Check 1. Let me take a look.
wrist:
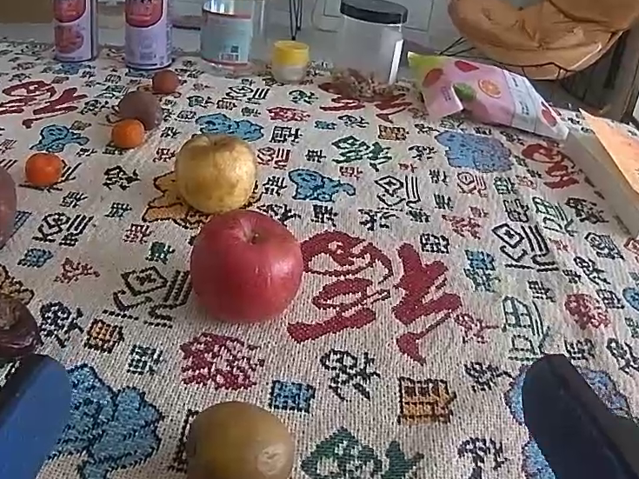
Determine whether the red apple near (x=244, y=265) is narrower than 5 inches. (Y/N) Y
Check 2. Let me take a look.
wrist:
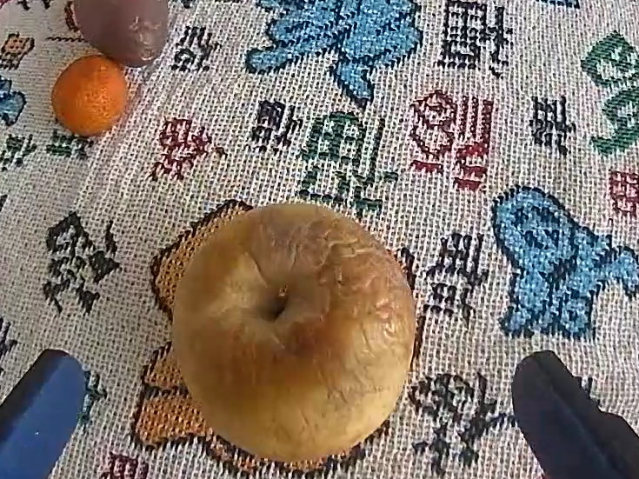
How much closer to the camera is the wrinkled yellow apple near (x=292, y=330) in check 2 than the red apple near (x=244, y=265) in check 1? 6.7 inches
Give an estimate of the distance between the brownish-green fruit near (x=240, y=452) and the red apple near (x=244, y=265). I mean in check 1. approx. 4.4 inches
